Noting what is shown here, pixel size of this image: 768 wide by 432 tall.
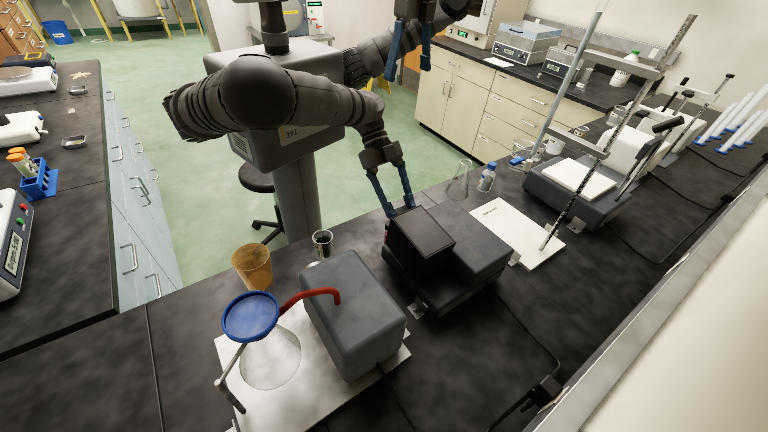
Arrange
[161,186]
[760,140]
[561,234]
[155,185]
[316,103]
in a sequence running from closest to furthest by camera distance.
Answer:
[316,103], [561,234], [760,140], [155,185], [161,186]

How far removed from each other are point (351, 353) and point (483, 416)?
30.0 cm

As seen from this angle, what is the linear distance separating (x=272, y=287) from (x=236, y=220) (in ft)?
5.167

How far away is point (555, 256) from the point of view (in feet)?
2.920

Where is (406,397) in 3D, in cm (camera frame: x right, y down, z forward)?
(4.4, 35.9, 59.4)

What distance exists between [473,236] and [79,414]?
33.77 inches

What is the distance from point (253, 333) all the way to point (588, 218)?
0.987 m

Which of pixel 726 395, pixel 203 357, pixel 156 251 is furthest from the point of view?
pixel 156 251

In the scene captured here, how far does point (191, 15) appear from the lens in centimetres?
552.3

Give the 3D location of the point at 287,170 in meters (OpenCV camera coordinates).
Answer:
(-0.306, -0.144, 0.952)

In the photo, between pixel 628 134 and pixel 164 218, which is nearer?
pixel 628 134

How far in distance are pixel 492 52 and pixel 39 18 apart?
21.843 feet

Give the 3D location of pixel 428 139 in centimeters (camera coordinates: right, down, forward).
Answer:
(46.7, -80.2, 314.8)

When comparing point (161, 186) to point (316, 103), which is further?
point (161, 186)

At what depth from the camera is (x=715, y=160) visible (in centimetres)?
138.4

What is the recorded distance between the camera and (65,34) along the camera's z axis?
14.788ft

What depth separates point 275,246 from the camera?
1975 millimetres

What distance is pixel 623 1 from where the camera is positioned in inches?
80.35

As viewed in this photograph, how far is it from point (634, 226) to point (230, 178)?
257.8cm

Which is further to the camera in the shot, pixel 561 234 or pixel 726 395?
pixel 561 234

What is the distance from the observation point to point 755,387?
17.5 centimetres

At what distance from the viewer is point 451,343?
679 millimetres

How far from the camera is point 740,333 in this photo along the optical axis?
24.7 centimetres
